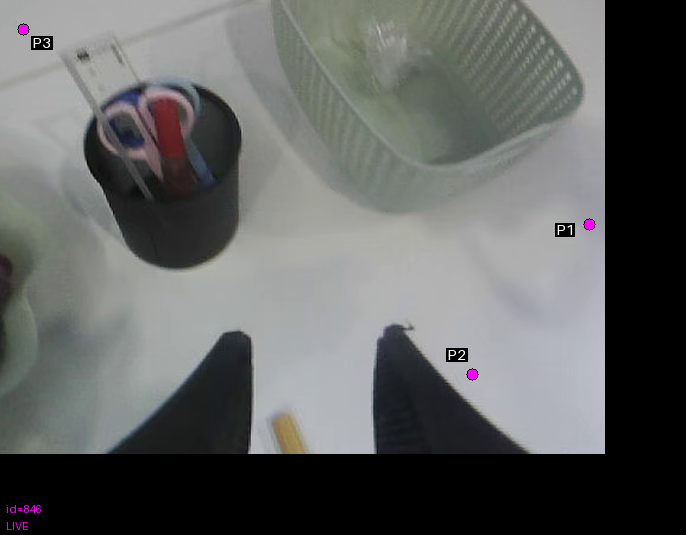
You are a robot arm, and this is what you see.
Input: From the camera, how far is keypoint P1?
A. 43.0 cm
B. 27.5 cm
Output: A.
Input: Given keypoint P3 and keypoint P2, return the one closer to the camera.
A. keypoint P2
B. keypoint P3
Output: A.
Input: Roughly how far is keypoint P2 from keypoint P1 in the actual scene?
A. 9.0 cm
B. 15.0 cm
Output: B.
